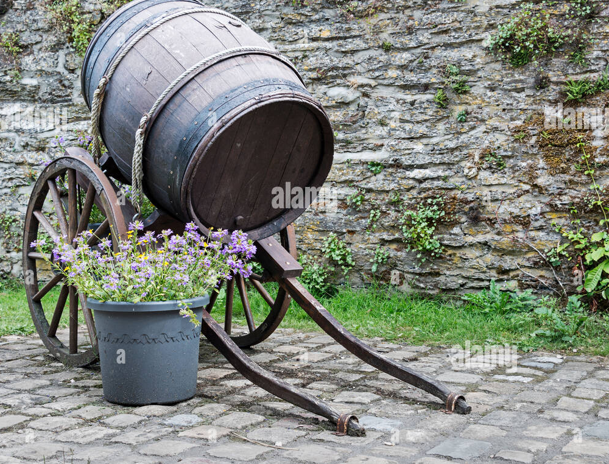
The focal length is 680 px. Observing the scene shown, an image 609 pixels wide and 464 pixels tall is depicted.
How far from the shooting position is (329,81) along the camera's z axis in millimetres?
5397

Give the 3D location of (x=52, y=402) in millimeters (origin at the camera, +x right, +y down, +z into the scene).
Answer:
(-1146, 775, 3082)

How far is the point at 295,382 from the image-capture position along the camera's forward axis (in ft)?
11.3

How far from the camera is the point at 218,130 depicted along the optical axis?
9.65ft

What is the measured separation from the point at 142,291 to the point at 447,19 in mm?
3321

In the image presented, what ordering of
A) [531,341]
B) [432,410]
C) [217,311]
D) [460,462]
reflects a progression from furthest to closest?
[217,311] > [531,341] > [432,410] > [460,462]

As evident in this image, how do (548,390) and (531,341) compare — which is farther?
(531,341)

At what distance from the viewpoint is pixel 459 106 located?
198 inches

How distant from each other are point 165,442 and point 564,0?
158 inches

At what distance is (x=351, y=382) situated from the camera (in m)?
3.46

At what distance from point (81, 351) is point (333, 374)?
1472mm

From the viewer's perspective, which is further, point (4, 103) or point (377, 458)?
point (4, 103)

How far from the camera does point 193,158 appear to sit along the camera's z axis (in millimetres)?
2943

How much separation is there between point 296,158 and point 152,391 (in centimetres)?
134

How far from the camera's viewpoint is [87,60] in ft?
11.6

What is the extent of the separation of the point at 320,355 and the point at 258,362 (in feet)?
1.33

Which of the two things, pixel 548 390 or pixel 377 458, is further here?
pixel 548 390

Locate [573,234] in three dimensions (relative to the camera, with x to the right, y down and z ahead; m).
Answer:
(1.87, 0.01, 4.70)

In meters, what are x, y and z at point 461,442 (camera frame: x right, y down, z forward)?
(0.59, 0.79, 2.55)

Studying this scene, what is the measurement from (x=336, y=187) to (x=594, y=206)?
6.26ft

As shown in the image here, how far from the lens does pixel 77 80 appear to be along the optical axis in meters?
6.22

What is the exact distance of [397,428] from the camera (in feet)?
8.95

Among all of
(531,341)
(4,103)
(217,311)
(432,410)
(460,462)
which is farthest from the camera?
(4,103)
